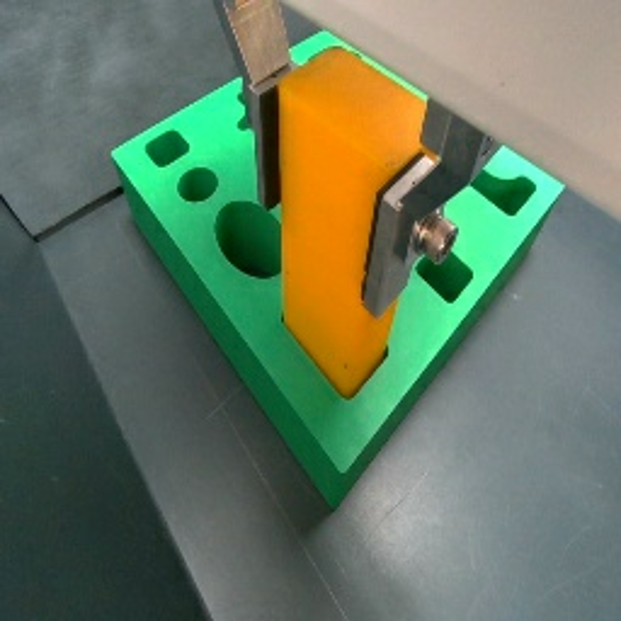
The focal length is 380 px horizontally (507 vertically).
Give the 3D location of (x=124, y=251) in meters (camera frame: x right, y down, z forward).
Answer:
(-0.137, -0.036, 0.291)

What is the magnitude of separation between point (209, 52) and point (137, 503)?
11.57 inches

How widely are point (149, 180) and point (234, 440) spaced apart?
0.456ft

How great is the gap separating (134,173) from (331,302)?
16.8cm

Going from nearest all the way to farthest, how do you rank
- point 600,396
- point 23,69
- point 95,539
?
point 95,539, point 600,396, point 23,69

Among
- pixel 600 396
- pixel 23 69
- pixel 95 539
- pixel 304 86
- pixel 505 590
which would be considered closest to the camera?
pixel 304 86

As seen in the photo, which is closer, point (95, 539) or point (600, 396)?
point (95, 539)

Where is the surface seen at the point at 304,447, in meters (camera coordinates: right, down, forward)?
(0.001, 0.052, 0.197)

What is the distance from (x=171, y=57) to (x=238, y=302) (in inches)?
8.58

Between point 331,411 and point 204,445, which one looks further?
point 204,445

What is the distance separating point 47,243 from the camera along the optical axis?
0.294 meters

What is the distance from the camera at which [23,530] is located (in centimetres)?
12.7

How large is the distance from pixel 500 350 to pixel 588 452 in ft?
0.218

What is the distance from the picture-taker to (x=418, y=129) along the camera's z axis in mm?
115

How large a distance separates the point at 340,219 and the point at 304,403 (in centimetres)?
7.7

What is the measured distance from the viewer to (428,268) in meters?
0.255

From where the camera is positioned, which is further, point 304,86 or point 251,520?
point 251,520

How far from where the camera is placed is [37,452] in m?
0.153

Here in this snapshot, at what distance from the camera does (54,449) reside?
0.164m

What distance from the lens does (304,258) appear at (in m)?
0.159

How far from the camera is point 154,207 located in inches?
9.42

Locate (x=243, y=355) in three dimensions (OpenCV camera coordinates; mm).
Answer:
(-33, 18, 212)

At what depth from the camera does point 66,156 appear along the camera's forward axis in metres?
0.297
